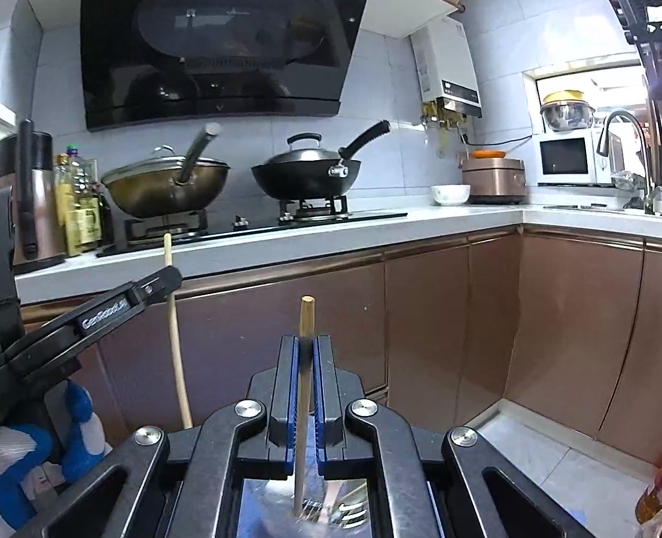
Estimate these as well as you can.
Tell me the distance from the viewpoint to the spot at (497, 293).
35.7 in
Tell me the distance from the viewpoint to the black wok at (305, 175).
31.6 in
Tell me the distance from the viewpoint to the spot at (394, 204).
53.8 in
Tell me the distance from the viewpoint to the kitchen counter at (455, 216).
29.4 in
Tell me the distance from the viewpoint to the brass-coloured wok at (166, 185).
23.8 in
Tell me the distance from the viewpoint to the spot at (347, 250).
24.0 in
